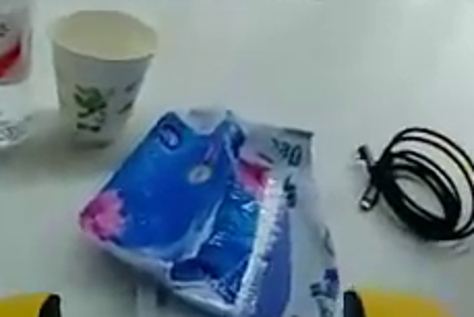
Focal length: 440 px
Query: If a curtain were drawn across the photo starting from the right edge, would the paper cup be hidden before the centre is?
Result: no
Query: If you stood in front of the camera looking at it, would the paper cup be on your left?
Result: no
